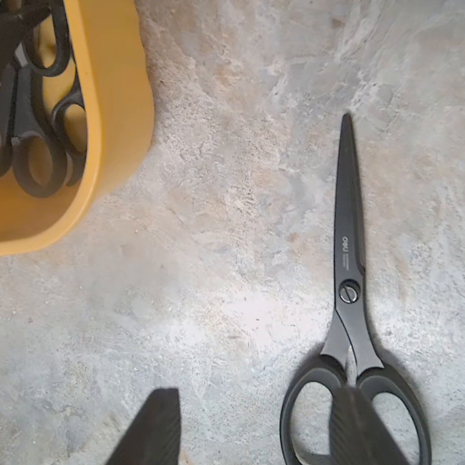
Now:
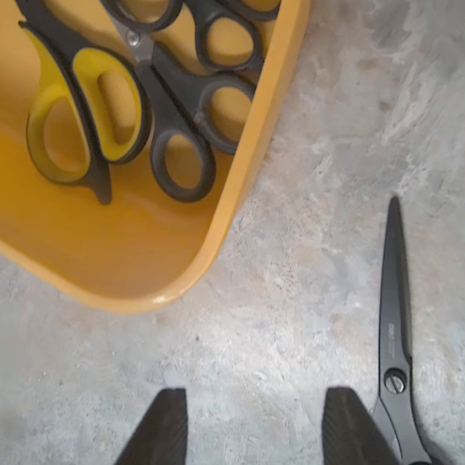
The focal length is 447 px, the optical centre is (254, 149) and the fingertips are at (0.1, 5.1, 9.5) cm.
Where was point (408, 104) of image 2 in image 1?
[359, 20]
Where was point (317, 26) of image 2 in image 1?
out of view
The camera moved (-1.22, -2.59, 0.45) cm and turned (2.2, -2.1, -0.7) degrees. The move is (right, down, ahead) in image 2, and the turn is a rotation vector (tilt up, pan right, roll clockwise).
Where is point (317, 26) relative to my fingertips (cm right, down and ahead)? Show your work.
Match in image 1: out of view, so can't triangulate
Depth by eye ≈ 19.5 cm
Right of the camera ≈ 2.7 cm
Down from the camera ≈ -5.0 cm
From the fingertips = (right, down, depth) − fingertips = (2.7, -5.0, 19.5) − (0.1, 5.1, 9.5) = (2.6, -10.1, 10.0) cm
Would closing now pinch that exact spot? no
